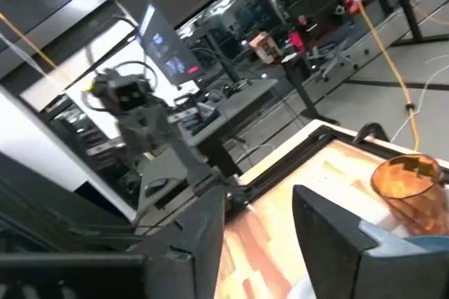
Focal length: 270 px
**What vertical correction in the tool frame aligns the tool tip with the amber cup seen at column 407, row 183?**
5.2 inches down

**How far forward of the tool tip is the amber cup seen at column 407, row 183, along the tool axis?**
10.3 inches

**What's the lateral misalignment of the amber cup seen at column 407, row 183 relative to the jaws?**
9.7 inches to the right

